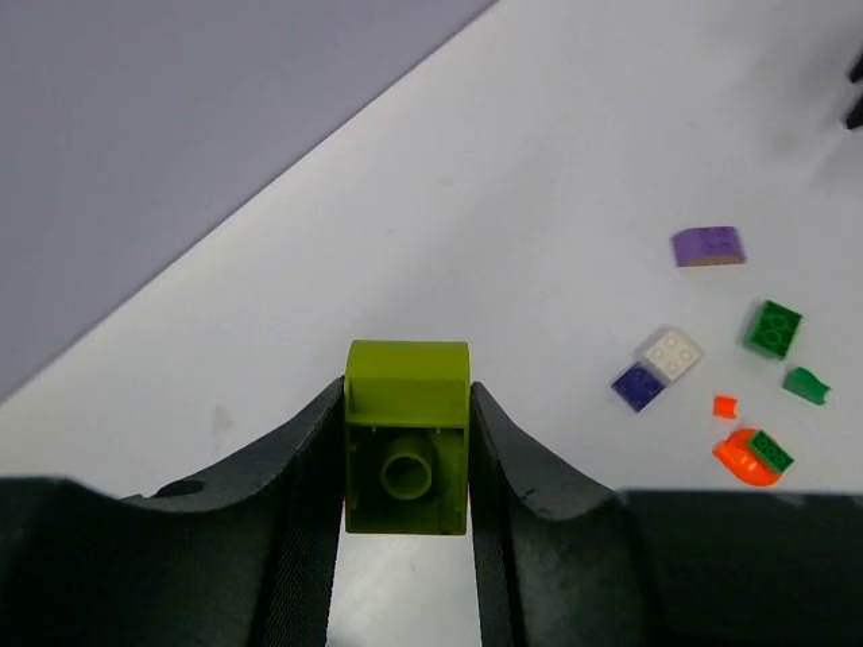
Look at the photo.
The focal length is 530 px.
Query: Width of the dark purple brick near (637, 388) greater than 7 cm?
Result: Nope.
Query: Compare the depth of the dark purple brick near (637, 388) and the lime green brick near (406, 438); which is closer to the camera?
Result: The lime green brick.
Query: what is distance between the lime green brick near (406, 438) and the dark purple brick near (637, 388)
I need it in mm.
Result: 368 mm.
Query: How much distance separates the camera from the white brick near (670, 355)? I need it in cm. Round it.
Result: 46 cm.
